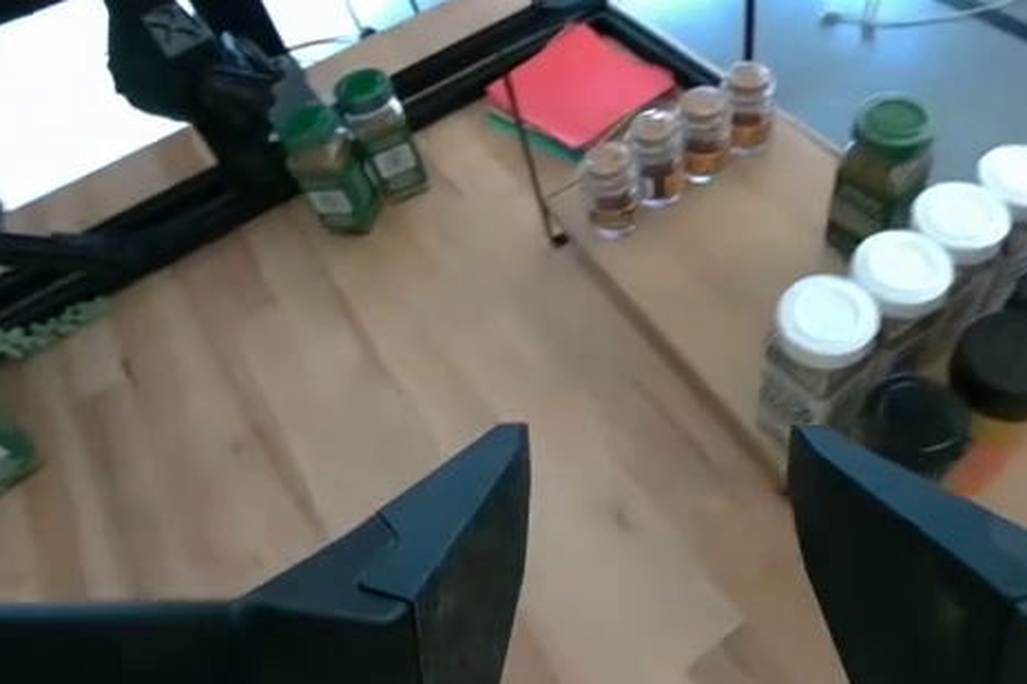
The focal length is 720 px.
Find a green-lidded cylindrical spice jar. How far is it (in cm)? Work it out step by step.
Location: (324, 160)
Edge pixels: (296, 114), (366, 231)
Size in the image = sqrt((366 - 296)^2 + (231 - 114)^2) = 136 px
Real size: about 10.7 cm
Depth = focal length * real size / size in the image = 720 * 10.7 / 136 = 56.6 cm
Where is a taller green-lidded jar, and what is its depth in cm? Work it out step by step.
Location: (368, 105)
Edge pixels: (354, 73), (410, 196)
Size in the image = sqrt((410 - 354)^2 + (196 - 73)^2) = 135 px
Real size: about 10.9 cm
Depth = focal length * real size / size in the image = 720 * 10.9 / 135 = 58.1 cm
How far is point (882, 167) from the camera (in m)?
0.400
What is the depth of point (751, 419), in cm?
42.1
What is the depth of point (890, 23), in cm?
200.7
